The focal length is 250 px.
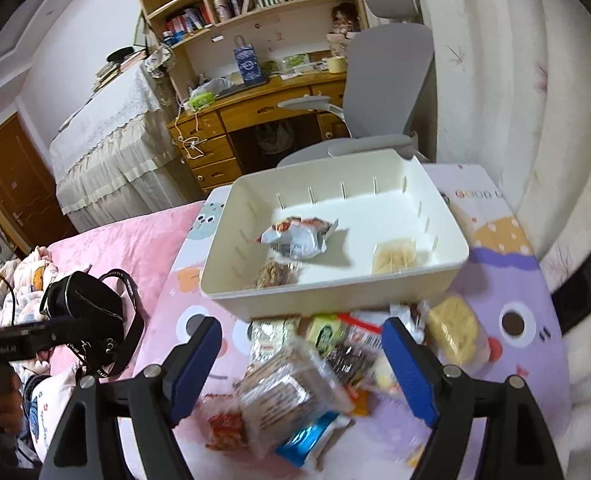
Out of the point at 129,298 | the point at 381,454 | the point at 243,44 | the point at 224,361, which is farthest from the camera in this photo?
the point at 243,44

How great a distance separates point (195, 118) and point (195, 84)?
0.513 m

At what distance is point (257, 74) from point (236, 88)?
0.546 ft

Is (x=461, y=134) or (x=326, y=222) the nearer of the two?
(x=326, y=222)

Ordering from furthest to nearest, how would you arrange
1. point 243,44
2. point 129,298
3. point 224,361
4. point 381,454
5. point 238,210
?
point 243,44
point 129,298
point 238,210
point 224,361
point 381,454

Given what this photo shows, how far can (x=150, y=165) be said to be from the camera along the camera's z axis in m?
1.285

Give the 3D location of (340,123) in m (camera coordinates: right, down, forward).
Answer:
(0.222, -0.581, 1.139)

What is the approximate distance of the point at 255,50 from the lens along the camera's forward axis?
1289mm

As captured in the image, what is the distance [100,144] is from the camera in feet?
4.086

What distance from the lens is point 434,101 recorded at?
0.521 metres

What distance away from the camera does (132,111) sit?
1136 millimetres

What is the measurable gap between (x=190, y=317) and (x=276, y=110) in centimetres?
108.6

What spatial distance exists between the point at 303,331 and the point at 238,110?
1.187 meters

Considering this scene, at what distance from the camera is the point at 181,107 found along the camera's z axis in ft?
4.309

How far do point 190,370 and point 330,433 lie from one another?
0.678 feet

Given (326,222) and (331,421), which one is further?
(326,222)

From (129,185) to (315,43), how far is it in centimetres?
152.8

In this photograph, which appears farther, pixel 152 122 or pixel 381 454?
pixel 152 122

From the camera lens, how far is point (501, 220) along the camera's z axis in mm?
326

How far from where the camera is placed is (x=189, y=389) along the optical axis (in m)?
0.073

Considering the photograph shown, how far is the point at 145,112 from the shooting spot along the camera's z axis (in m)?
1.142

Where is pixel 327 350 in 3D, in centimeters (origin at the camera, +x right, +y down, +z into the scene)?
(3.6, 12.4, 26.0)

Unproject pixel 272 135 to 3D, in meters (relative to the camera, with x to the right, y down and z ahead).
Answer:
(-0.155, -0.703, 1.571)
